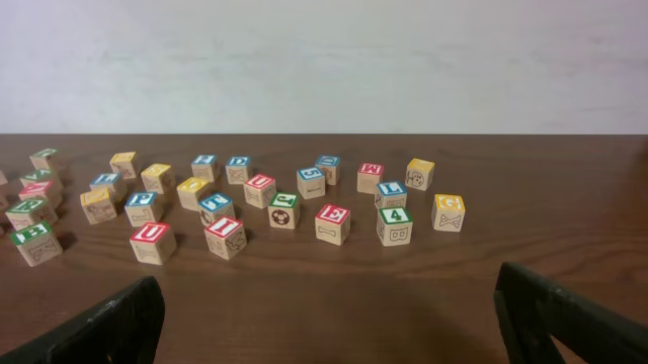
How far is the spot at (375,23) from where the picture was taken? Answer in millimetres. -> About 526 mm from the camera.
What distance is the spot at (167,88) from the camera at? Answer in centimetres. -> 60.0 cm from the camera.
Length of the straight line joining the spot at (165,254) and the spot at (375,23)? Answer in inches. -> Around 17.8 in, point to point.
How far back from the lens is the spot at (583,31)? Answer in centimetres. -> I'd estimate 51.5 cm.
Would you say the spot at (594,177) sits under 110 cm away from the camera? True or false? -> True.
